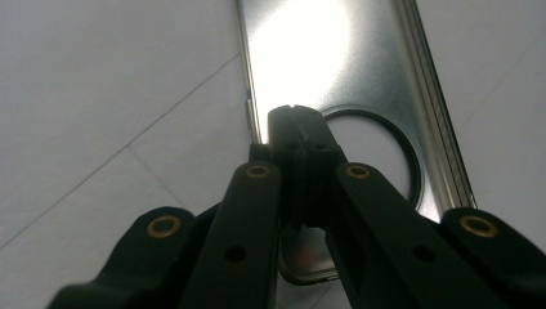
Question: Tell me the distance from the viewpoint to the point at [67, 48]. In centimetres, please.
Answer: Approximately 11.1 cm.

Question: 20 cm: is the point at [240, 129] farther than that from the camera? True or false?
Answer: false

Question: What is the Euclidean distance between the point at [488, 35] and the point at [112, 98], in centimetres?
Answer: 17.5 cm

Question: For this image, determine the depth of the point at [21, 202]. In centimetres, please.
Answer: Its depth is about 9.9 cm.

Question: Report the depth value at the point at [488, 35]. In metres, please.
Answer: 0.136 m, roughly.

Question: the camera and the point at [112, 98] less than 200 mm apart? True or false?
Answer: true

